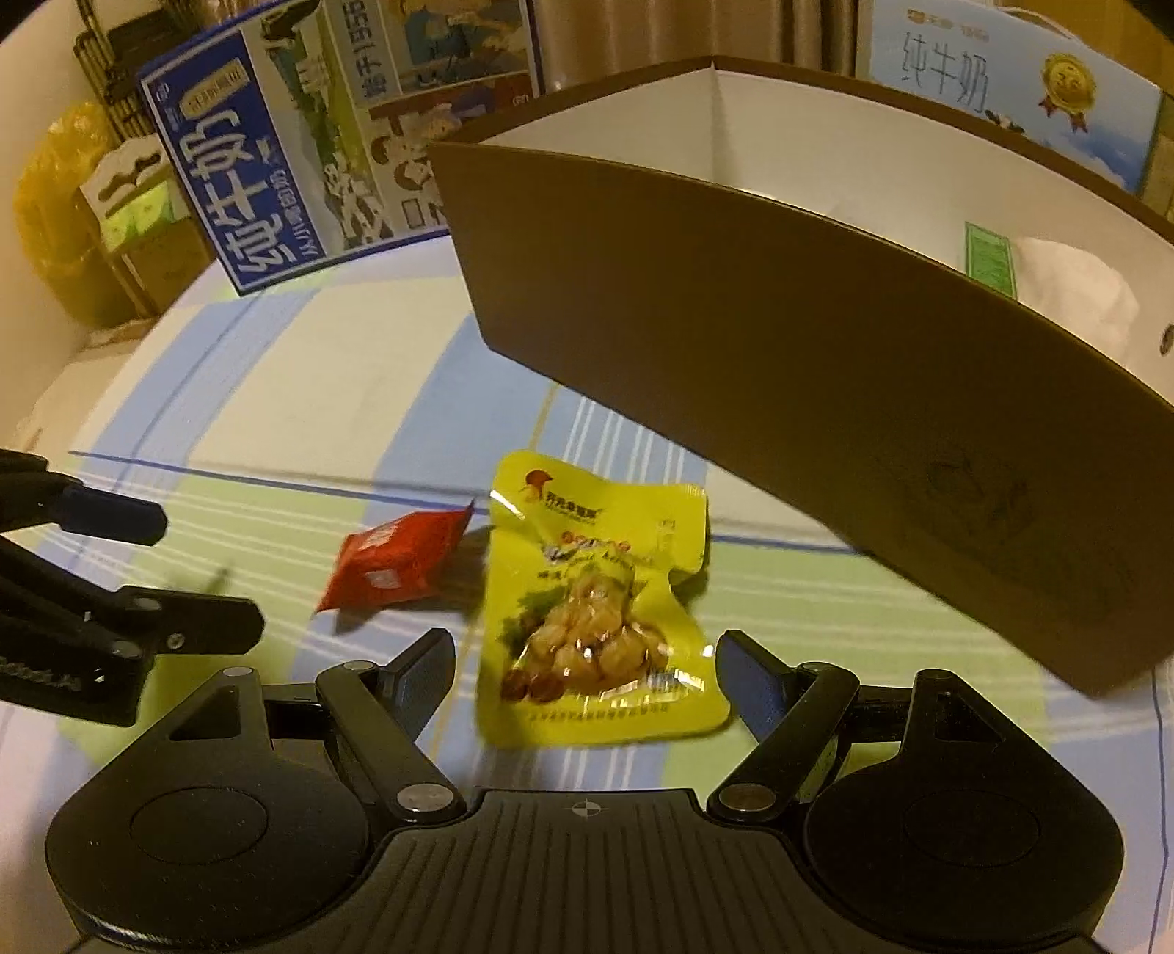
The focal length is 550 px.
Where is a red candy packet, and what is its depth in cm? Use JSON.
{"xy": [397, 562], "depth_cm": 18.2}
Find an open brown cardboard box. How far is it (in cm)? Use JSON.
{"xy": [808, 353], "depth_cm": 14.7}
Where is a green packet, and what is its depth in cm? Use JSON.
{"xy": [991, 257], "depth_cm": 20.5}
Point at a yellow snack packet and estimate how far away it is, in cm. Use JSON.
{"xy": [595, 602], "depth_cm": 17.5}
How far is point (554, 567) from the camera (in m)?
0.190
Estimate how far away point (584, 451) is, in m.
0.235
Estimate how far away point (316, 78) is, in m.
0.244
